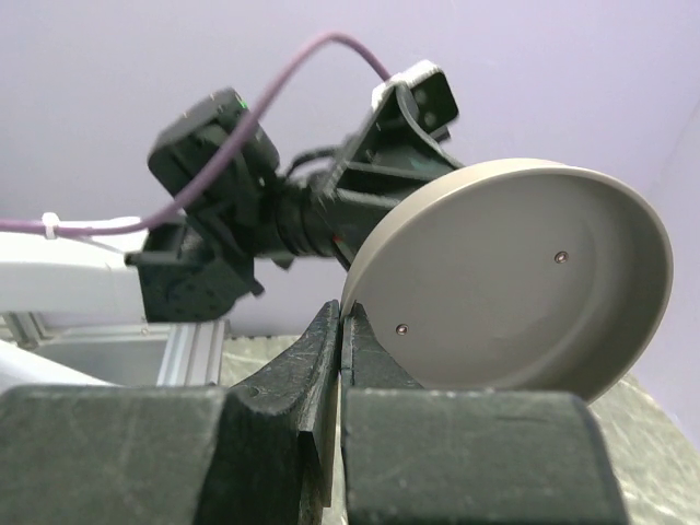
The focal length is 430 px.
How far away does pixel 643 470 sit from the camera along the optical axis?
0.603 m

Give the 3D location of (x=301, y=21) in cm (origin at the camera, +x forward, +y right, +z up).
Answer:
(52.7, -7.0, 29.5)

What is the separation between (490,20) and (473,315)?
0.519 metres

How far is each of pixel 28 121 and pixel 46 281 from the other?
41.2cm

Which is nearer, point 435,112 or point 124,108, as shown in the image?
point 435,112

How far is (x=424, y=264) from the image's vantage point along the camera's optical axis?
0.146 m

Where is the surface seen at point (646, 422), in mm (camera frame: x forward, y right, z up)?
(672, 456, -257)

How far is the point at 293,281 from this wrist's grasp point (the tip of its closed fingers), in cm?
58.5

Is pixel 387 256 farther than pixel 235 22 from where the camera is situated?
No

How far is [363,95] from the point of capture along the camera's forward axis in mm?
583

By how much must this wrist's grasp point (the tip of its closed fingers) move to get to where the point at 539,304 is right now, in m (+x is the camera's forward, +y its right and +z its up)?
(0.013, 0.074, 0.002)

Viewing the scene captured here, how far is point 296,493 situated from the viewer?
2.47 inches

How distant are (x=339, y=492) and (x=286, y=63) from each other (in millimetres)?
573

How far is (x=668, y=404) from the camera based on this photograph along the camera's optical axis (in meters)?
0.693

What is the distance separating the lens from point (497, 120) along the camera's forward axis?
0.620 m

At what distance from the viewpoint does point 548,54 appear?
0.575 m

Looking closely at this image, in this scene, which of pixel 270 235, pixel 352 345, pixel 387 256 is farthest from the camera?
pixel 270 235

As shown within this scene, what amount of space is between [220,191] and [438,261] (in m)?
0.167

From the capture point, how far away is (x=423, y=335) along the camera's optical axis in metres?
0.165

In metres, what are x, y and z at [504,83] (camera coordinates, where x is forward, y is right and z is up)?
(0.590, 0.202, 0.244)

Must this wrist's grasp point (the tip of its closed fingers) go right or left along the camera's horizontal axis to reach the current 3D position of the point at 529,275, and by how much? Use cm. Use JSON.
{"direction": "right", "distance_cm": 6.7}

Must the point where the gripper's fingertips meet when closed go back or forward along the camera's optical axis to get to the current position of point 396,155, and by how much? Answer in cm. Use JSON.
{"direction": "forward", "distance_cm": 7.4}

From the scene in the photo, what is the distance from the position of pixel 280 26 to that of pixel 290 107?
0.099m

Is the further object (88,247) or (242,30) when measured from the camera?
(242,30)

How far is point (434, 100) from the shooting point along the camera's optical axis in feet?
0.966

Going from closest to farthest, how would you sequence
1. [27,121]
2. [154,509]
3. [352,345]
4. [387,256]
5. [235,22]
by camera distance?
[154,509] → [352,345] → [387,256] → [235,22] → [27,121]

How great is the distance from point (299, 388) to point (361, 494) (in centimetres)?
4.9
